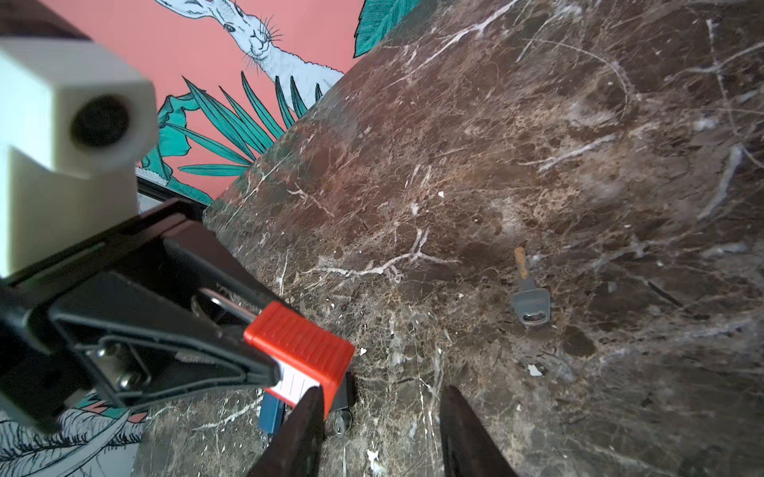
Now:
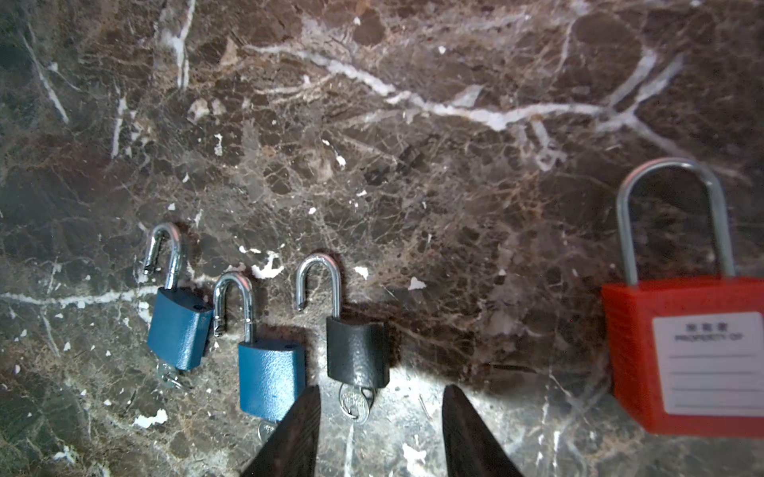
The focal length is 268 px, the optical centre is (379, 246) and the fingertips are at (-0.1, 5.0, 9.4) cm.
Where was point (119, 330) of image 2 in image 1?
[246, 428]
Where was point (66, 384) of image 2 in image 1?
[219, 476]
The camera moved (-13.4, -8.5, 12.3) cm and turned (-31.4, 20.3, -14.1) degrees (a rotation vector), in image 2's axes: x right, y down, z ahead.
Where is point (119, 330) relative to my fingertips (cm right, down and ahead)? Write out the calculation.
In image 1: (246, 428)
Lens distortion: small, but non-square pixels can throw off triangulation
Estimated depth ≈ 18.7 cm
Right of the camera ≈ -18.2 cm
Down from the camera ≈ 5.4 cm
From the fingertips = (right, down, depth) - fingertips = (-18.2, 5.4, 18.7) - (-0.1, 5.0, 9.4) = (-18.1, 0.4, 9.3) cm
Between the fingers? no
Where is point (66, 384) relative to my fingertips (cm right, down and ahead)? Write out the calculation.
In image 1: (219, 476)
Lens distortion: small, but non-square pixels can throw off triangulation
Estimated depth ≈ 20.4 cm
Right of the camera ≈ -23.9 cm
Down from the camera ≈ 9.8 cm
From the fingertips = (right, down, depth) - fingertips = (-23.9, 9.8, 20.4) - (-0.1, 5.0, 9.4) = (-23.8, 4.8, 11.0) cm
Between the fingers? no
